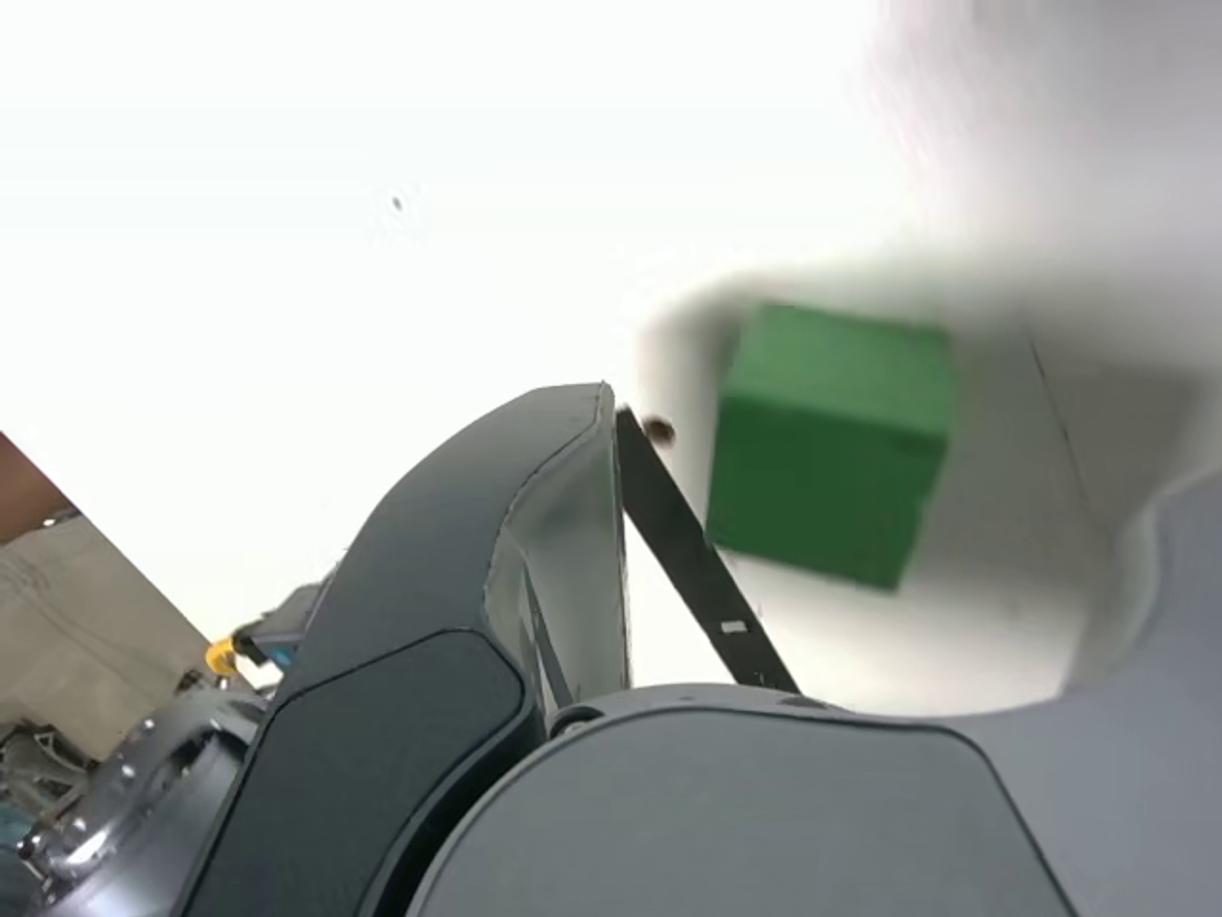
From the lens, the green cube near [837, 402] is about 134 millimetres away.
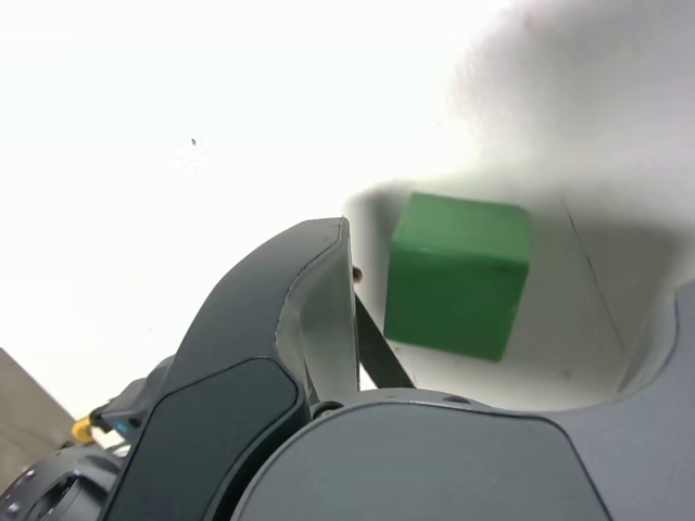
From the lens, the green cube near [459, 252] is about 124 millimetres away.
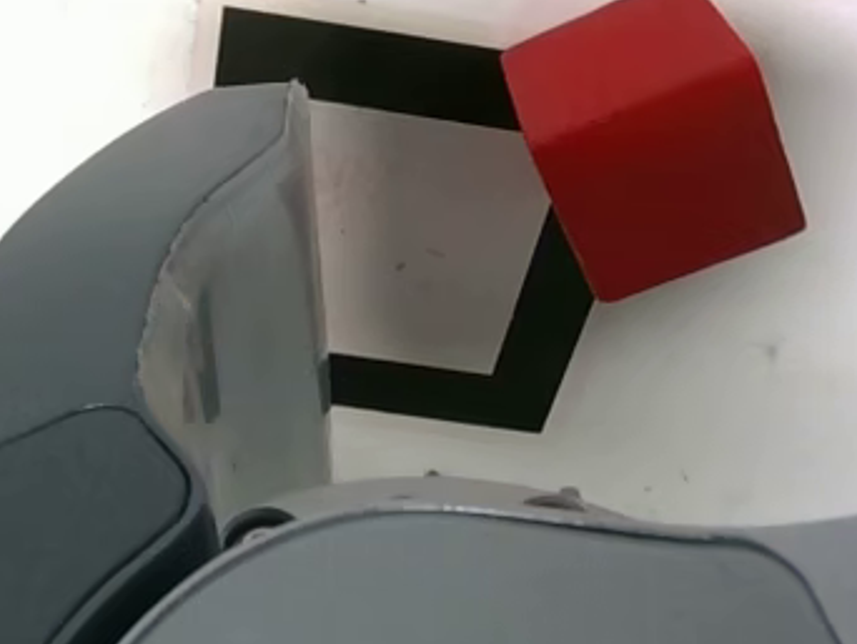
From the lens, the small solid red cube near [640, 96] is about 169 millimetres away.
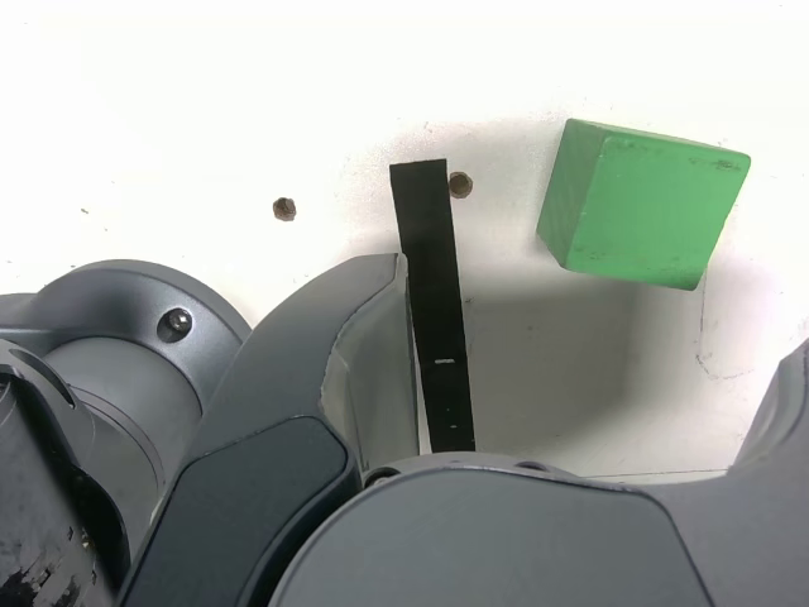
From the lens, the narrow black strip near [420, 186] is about 174 millimetres away.
